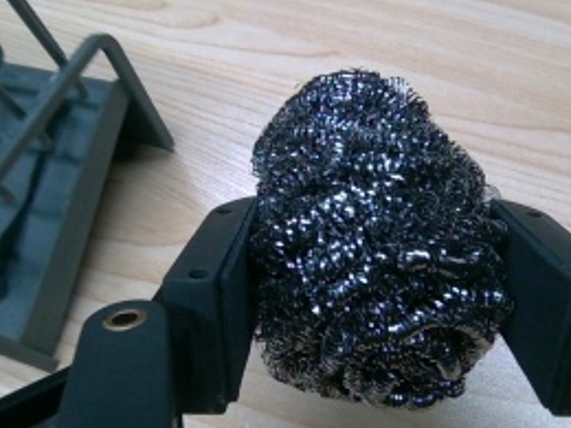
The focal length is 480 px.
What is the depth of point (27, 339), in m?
0.143
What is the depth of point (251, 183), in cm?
18.1
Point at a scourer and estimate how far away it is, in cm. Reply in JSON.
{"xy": [378, 233], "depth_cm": 7.7}
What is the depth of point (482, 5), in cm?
21.8
